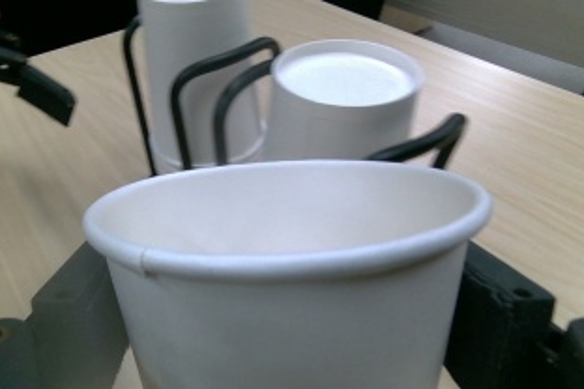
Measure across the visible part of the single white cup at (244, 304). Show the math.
Actual size ~ 5.2 cm
Edges: (120, 304), (453, 304)
Size in the image = 453 - 120 = 333 px
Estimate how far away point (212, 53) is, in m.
0.200
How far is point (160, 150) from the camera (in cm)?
25.1
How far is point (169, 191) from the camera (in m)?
0.092
